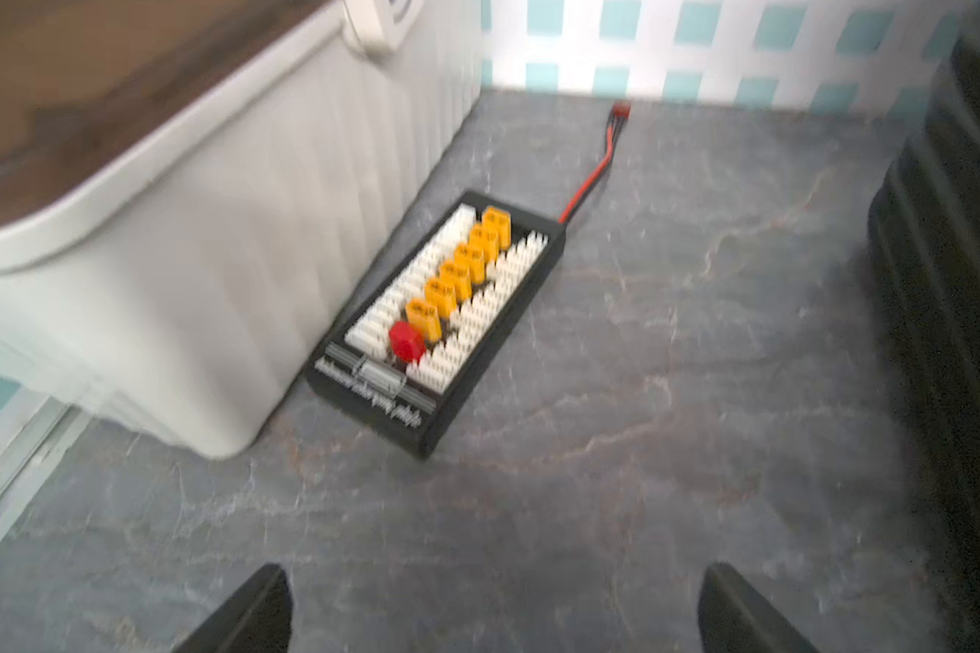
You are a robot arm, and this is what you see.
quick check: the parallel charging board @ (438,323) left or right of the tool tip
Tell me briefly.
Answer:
I'd say left.
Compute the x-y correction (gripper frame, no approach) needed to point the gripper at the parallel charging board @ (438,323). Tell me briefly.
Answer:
Go 2.2 cm left and 2.0 cm down.
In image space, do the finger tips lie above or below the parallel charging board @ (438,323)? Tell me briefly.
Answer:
The finger tips appear below the parallel charging board @ (438,323) in the image.
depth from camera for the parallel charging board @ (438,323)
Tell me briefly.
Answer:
Roughly 23.5 cm from the viewpoint.
